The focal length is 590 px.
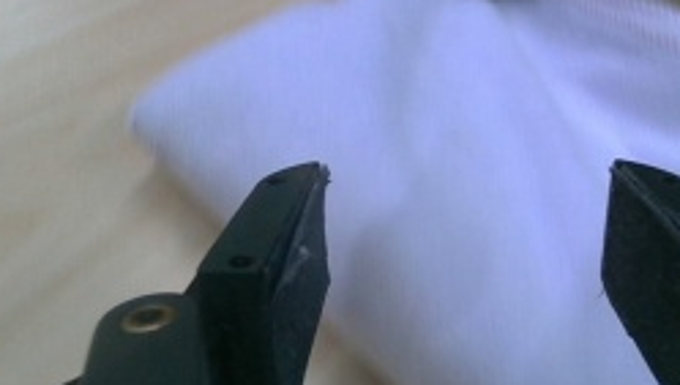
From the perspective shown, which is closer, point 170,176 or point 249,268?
point 249,268

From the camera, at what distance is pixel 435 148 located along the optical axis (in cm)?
18.3

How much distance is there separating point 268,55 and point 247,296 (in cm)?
13.0

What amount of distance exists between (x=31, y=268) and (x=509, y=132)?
0.14 metres

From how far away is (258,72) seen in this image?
184 millimetres

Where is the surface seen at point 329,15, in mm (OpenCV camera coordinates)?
(-3, -62, 206)

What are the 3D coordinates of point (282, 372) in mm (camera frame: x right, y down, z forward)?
(-7, 22, 75)

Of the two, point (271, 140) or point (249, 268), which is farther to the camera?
point (271, 140)

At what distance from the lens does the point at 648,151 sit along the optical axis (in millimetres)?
197

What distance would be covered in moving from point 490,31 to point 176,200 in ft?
0.41

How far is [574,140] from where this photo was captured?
0.641ft

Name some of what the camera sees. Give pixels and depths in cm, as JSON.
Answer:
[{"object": "towel", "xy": [484, 116], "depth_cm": 19.1}]

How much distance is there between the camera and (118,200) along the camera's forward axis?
18.6 cm

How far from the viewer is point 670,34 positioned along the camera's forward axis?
0.22 meters

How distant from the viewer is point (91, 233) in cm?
18.0

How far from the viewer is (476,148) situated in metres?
0.18

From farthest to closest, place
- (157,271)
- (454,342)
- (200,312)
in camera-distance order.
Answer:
(157,271) > (454,342) > (200,312)

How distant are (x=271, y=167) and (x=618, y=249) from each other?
105 mm
